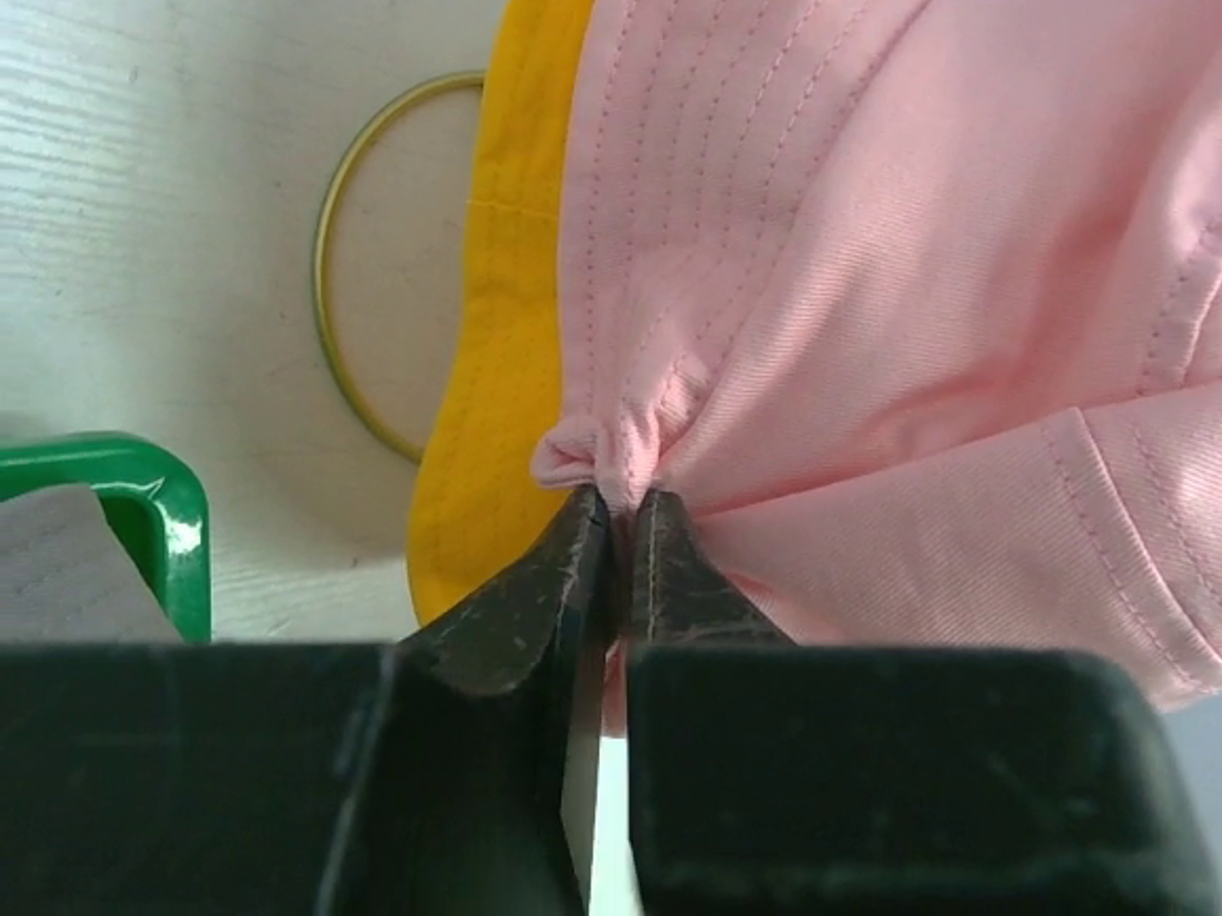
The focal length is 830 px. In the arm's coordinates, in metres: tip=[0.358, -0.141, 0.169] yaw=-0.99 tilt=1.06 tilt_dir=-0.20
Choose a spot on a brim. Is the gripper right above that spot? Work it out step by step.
Brim: at (480, 509)
Going straight down, the gripper lands at: (239, 405)
Gap right in the picture ≈ 0.003 m
Gap up in the picture ≈ -0.010 m
Picture right, in the arm's axes = (cos(yaw), sin(yaw)) = (cos(-0.99), sin(-0.99)) = (0.549, -0.836)
Picture up, in the arm's axes = (-sin(yaw), cos(yaw)) = (0.836, 0.549)
Move = gap right × picture right + gap up × picture up = 0.003 × (0.549, -0.836) + (-0.010) × (0.836, 0.549) = (-0.007, -0.008) m
Goal = tip + move = (0.358, -0.141) + (-0.007, -0.008) = (0.351, -0.149) m
Distance to move = √((-0.007)² + (-0.008)²) = 0.011 m
Lined up (within 0.02 m)? 0.011 < 0.02, so yes
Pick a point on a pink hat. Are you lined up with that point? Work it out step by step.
Pink hat: at (955, 245)
Going straight down, the gripper lands at: (239, 405)
Gap right in the picture ≈ 0.040 m
Gap up in the picture ≈ 0.047 m
Picture right, in the arm's axes = (cos(yaw), sin(yaw)) = (cos(-0.99), sin(-0.99)) = (0.549, -0.836)
Picture up, in the arm's axes = (-sin(yaw), cos(yaw)) = (0.836, 0.549)
Move = gap right × picture right + gap up × picture up = 0.040 × (0.549, -0.836) + 0.047 × (0.836, 0.549) = (0.061, -0.008) m
Goal = tip + move = (0.358, -0.141) + (0.061, -0.008) = (0.419, -0.149) m
Distance to move = √(0.061² + (-0.008)²) = 0.062 m
Lined up (within 0.02 m)? 0.062 ≥ 0.02, so no
